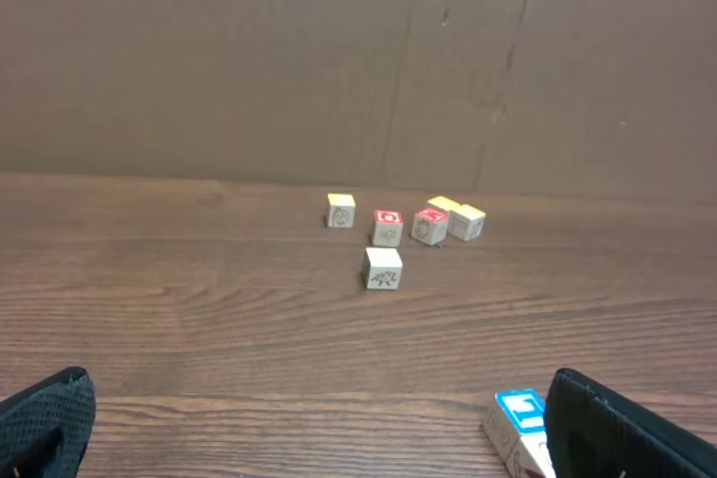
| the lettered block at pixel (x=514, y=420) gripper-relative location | Right by 12 centimeters; down by 14 centimeters; forward by 12 centimeters |
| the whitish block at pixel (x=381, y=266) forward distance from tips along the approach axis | 28 centimeters |
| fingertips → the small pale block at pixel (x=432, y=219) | 42 centimeters |
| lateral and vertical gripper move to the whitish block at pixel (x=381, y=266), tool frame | Right by 6 centimeters; down by 12 centimeters |
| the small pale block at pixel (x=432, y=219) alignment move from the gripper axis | Right by 13 centimeters; down by 12 centimeters |
